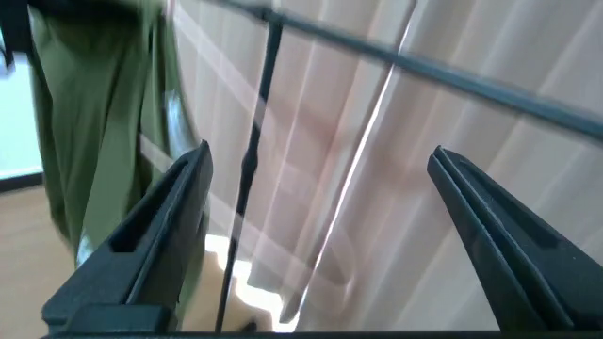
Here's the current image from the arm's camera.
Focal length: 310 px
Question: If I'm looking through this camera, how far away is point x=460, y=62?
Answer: about 55.3 cm

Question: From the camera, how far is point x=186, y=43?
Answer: about 100.3 cm

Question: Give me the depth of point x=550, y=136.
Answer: about 51.2 cm

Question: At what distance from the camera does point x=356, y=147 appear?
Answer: about 73.8 cm

